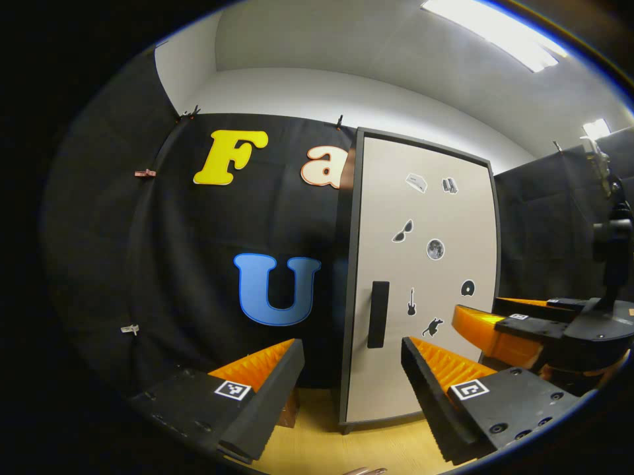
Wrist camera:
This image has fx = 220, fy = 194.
[request] Between pixel (312, 352) and pixel (380, 209), which is at greater depth?
[reply] Pixel (312, 352) sits farther back.
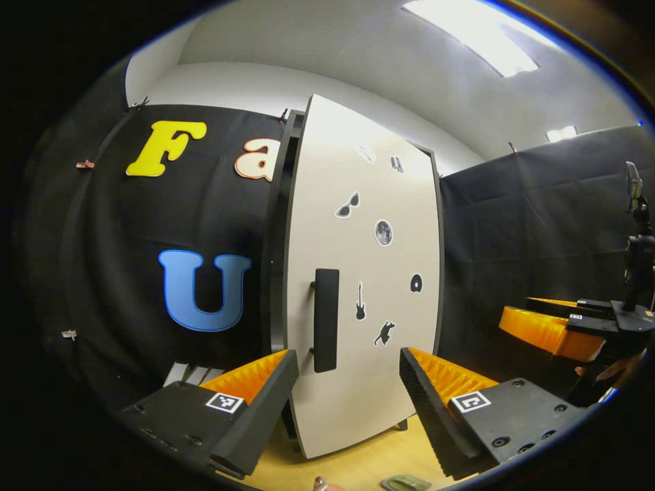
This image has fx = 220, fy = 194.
[request] Between pixel (280, 108) and pixel (192, 257), which is at greater depth?
[reply] Pixel (280, 108) sits farther back.
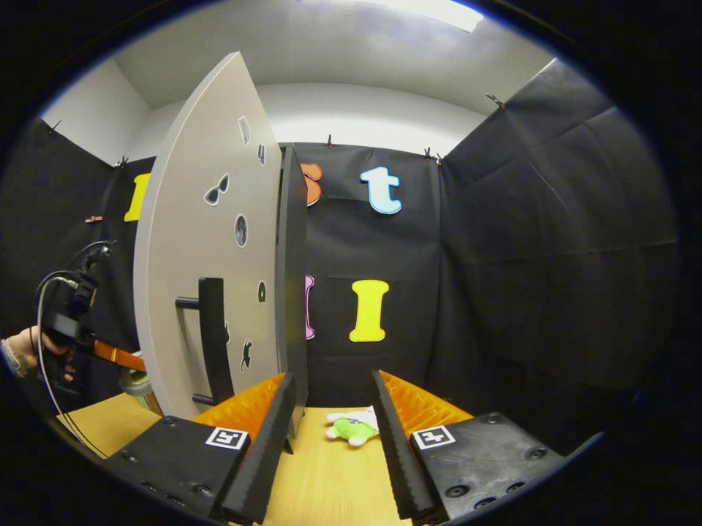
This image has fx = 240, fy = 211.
[request] Between pixel (260, 277) and pixel (510, 307), which is at greater depth?
[reply] Pixel (510, 307) sits farther back.
